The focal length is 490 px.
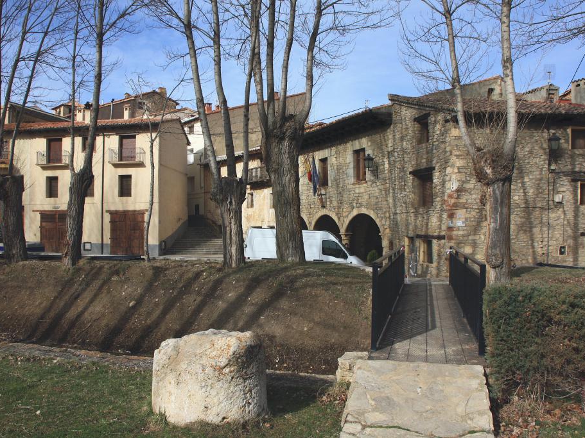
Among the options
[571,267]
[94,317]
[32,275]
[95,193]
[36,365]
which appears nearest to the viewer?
[36,365]

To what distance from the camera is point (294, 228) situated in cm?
1128

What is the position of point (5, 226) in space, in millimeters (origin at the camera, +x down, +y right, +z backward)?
(202, -8195, -13848)

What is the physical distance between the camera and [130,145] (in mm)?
29346

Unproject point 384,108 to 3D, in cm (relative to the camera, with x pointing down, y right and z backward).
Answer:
(-460, 380, -2038)

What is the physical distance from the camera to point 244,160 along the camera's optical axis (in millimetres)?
11443

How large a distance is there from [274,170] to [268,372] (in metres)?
5.73

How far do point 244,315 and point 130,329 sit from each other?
99.5 inches

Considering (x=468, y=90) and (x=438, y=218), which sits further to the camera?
(x=468, y=90)

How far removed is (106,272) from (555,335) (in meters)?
10.4

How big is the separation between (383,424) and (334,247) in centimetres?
1196

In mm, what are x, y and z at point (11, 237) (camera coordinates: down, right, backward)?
(530, -7998, -13797)

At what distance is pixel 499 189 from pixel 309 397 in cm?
717

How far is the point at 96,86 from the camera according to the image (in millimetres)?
12234

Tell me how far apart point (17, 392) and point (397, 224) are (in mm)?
16516

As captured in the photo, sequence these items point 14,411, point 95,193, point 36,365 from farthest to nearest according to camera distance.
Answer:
point 95,193 > point 36,365 > point 14,411

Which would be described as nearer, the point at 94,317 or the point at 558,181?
the point at 94,317

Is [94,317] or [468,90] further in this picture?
[468,90]

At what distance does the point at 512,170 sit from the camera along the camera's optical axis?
33.8 ft

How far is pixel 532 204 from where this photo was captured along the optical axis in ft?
58.2

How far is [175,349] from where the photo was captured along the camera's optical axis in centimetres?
449

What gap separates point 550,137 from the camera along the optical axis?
57.5 feet

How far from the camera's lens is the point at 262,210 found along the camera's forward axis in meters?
28.9
